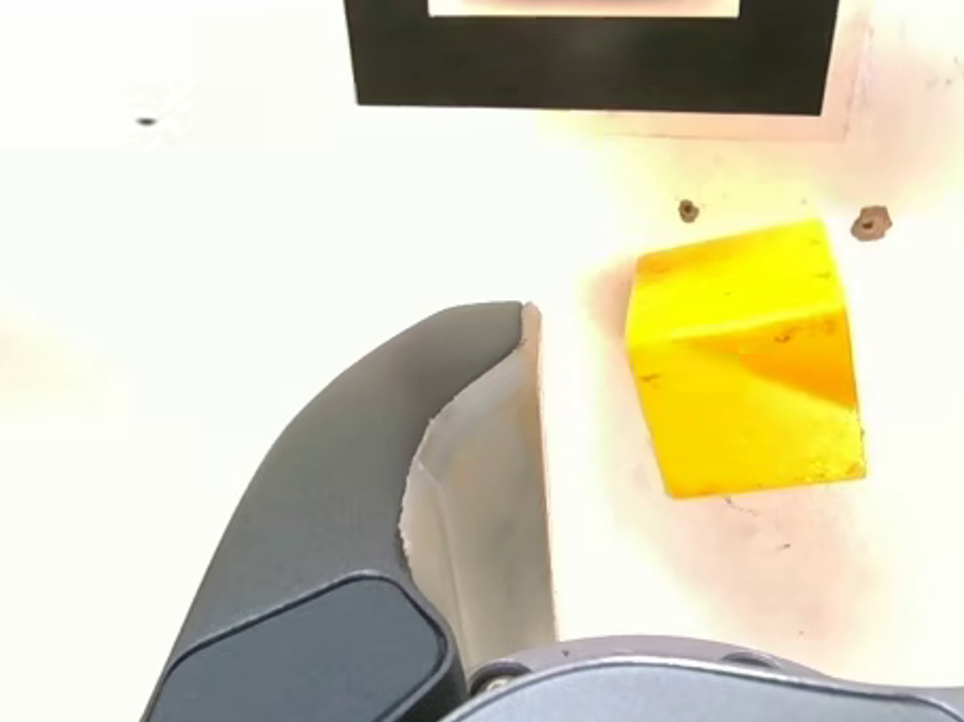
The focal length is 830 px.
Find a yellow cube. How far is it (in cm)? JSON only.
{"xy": [736, 325], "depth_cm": 15.2}
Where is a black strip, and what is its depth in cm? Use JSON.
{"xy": [759, 60], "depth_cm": 16.3}
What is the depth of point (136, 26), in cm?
18.0
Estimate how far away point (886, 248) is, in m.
0.18
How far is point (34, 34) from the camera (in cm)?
18.6
